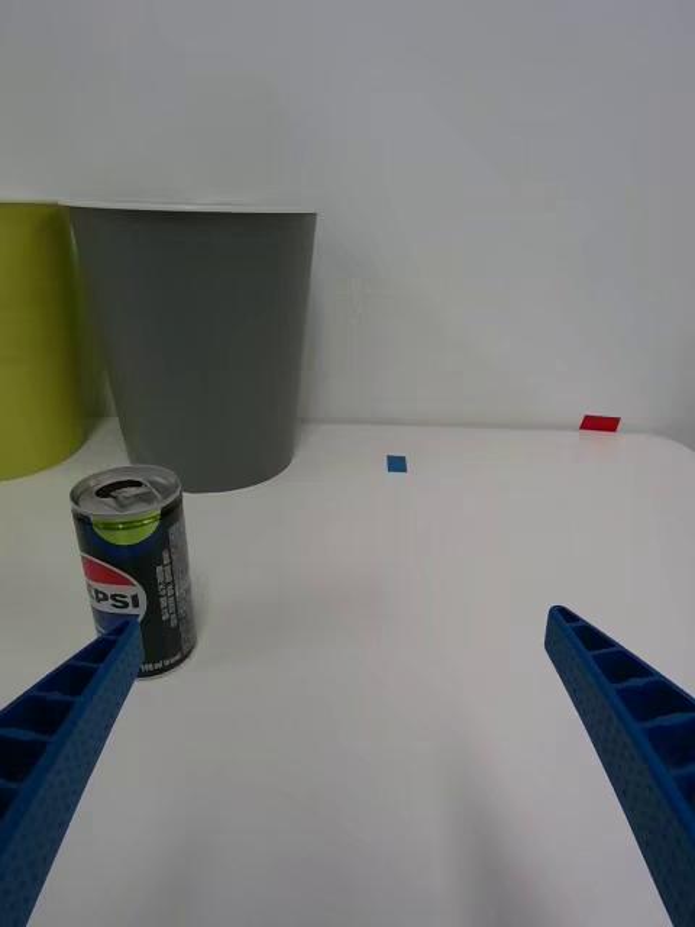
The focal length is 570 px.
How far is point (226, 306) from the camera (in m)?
0.417
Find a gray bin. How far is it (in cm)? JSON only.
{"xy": [204, 348], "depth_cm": 42.9}
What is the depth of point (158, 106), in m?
0.515
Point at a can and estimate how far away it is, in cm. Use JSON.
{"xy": [133, 569], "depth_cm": 27.0}
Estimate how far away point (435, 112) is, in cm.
51.6
